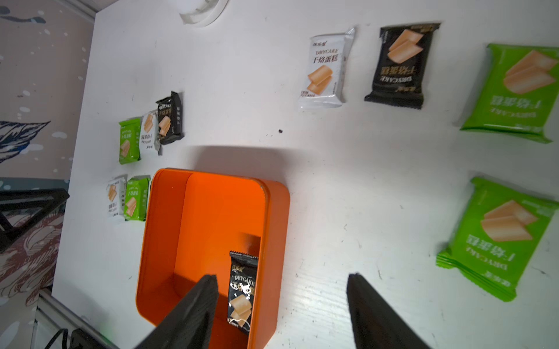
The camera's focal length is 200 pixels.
Q1. Robot, how far forward along the gripper's pointing direction is the black cookie packet at [169, 106] from your fingertips? Measure in cm. Return JSON.
A1. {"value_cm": 28}

Q2. Does the TCP fall short of the green packet at [507, 217] after 12 cm along its heading? Return JSON.
A2. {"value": false}

Q3. If the end effector should aim straight at the black cookie packet at [169, 106], what in-plane move is needed? Measure in cm. Return JSON. Count left and down as positive.
A3. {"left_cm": 19, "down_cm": -3}

Q4. need to line the fingers up with the green packet at [507, 217], which way, left or right? Return JSON.
A4. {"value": "right"}

Q5. What is the Euclidean distance from the gripper fingertips to the shallow orange storage box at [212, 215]? Measure in cm. Return JSON.
A5. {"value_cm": 22}

